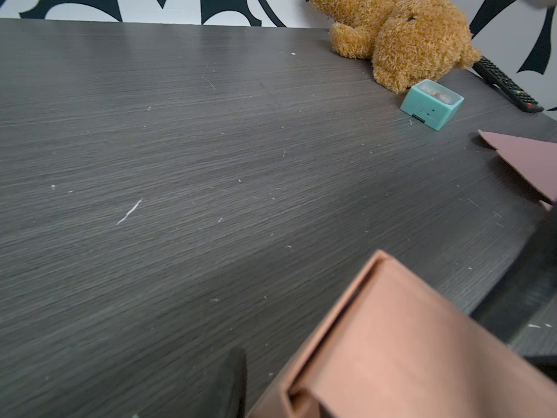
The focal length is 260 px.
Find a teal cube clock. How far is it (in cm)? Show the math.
Pixel: (431, 102)
Edge pixels: (409, 90), (452, 115)
Span in the image = sqrt((452 - 409)**2 + (115 - 90)**2) = 50 px
Actual span ~ 6.3 cm
Depth = focal length * actual span / span in the image = 260 * 6.3 / 50 = 32.8 cm
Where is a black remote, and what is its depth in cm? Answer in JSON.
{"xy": [518, 94], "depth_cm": 46.0}
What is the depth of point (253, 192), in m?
0.210
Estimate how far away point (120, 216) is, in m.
0.174
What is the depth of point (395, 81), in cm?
38.4
